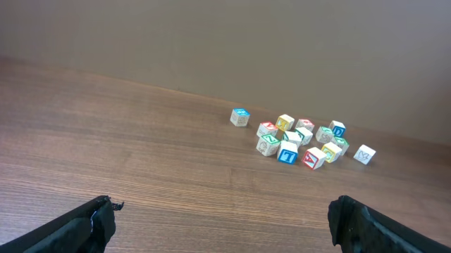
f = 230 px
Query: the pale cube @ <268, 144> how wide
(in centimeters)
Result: 4.0
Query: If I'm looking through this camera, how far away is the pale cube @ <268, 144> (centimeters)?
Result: 42.8
